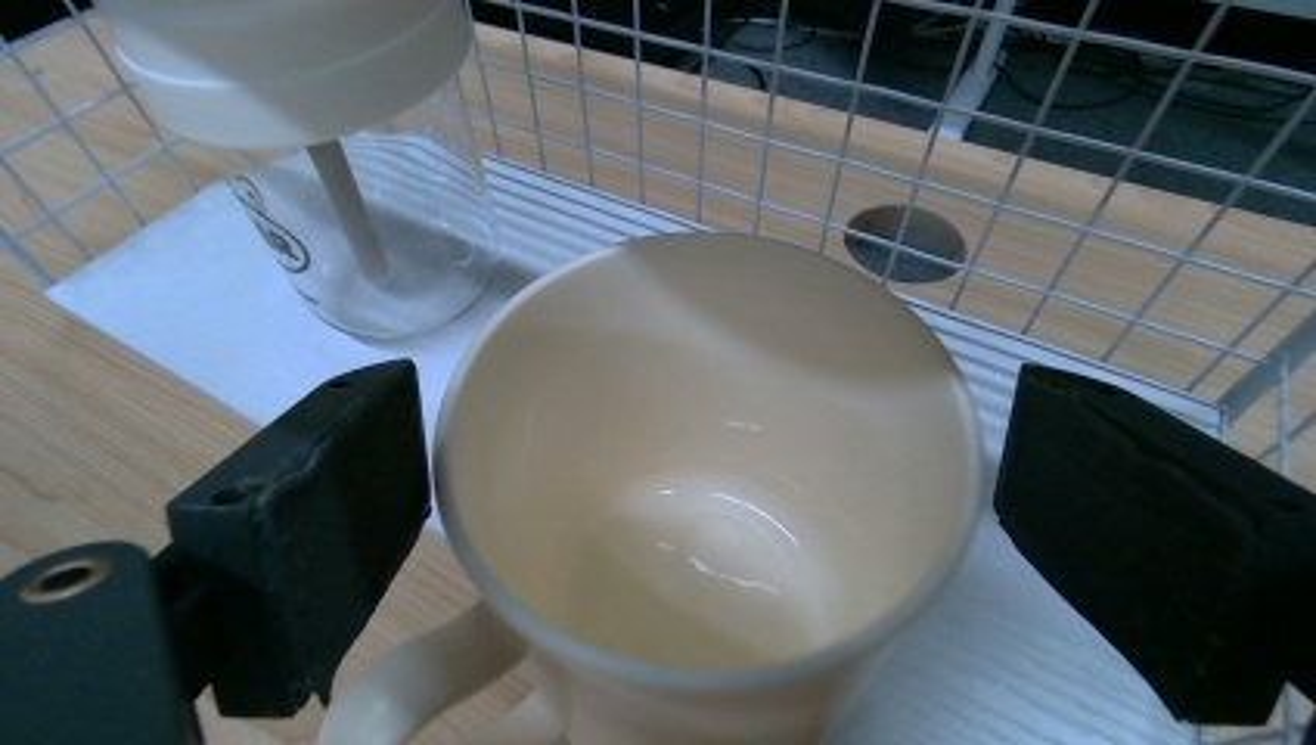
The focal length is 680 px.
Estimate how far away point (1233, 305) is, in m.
0.254
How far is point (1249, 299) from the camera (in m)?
0.256
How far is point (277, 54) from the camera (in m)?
0.142
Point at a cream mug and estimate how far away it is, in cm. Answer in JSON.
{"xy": [706, 498], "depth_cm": 15.4}
